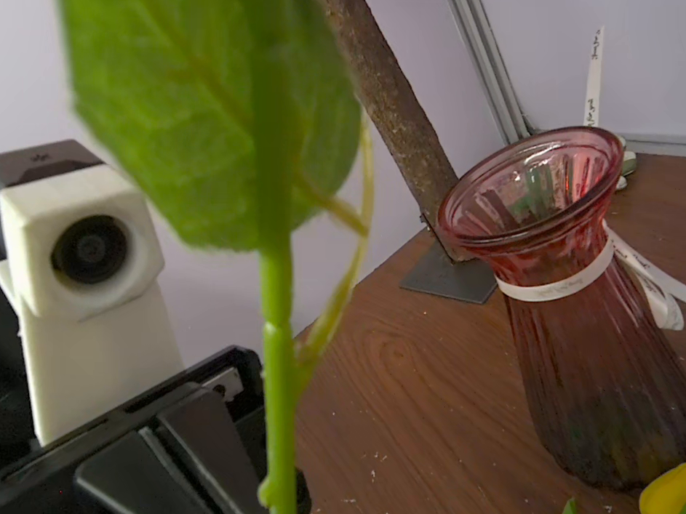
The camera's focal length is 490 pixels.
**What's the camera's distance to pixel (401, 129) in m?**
0.545

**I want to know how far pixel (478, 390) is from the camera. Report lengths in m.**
0.485

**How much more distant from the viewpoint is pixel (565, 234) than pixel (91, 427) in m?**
0.105

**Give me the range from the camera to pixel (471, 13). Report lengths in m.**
0.758

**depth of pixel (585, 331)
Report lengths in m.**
0.290

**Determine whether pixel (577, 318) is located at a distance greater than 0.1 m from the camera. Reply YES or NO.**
YES.

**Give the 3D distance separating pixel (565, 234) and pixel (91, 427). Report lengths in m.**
0.224

